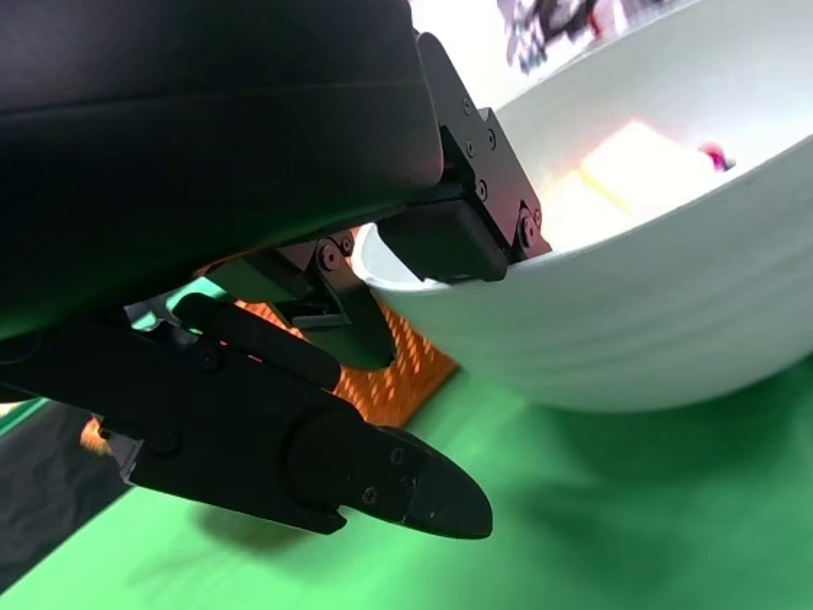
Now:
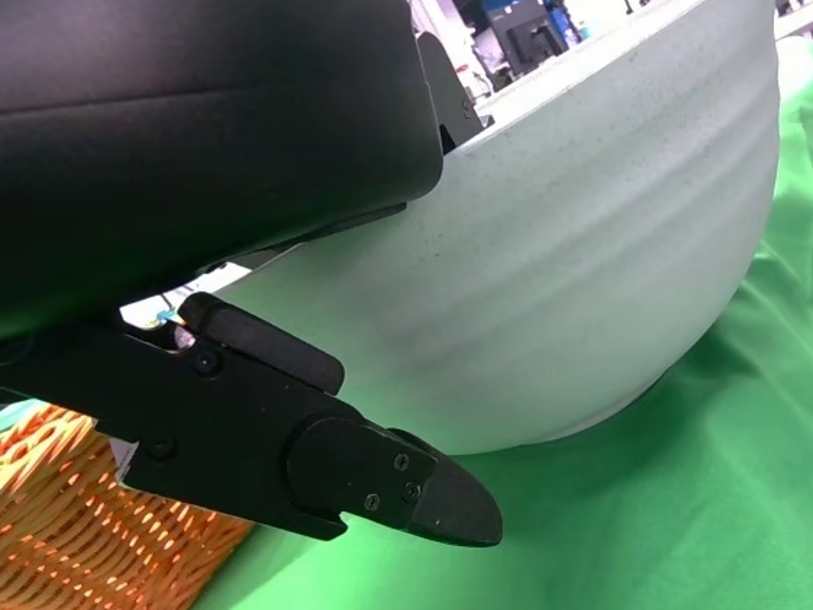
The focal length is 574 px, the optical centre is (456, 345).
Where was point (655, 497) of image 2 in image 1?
[735, 480]
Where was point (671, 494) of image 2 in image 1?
[749, 480]
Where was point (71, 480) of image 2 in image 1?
hidden
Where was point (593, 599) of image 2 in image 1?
[665, 554]
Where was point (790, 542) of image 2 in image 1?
out of view
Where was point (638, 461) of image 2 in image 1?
[727, 443]
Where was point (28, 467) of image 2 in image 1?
hidden
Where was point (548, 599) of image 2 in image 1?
[629, 546]
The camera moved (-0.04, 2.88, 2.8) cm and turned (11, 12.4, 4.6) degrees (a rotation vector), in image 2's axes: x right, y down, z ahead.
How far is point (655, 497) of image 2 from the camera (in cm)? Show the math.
In image 1: (735, 480)
Lens distortion: small
Corrected for the turn = (735, 480) rotated by (-11, -12.4, -4.6) degrees = (619, 569)
Disparity in y = 569 − 497 = 72 px
Pixels from centre = 569 − 345 = 224 px
Depth = (focal length × move down − pixels from centre × move ahead) / disparity = (574 × 2.88 − 224 × 2.8) / 72 = (1653.12 − 627.2) / 72 = 1025.92 / 72 = 14.2 cm
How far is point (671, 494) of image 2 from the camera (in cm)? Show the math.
In image 1: (749, 480)
Lens distortion: small
Corrected for the turn = (749, 480) rotated by (-11, -12.4, -4.6) degrees = (632, 567)
Disparity in y = 567 − 494 = 73 px
Pixels from centre = 567 − 345 = 222 px
Depth = (focal length × move down − pixels from centre × move ahead) / disparity = (574 × 2.88 − 222 × 2.8) / 73 = (1653.12 − 621.6) / 73 = 1031.52 / 73 = 14.1 cm
